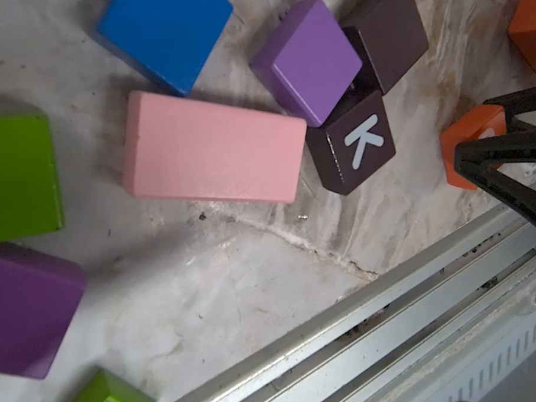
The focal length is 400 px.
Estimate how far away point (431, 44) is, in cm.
18.5
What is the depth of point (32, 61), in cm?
11.1
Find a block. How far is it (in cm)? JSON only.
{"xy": [201, 150], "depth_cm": 12.5}
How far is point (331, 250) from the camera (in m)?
0.18
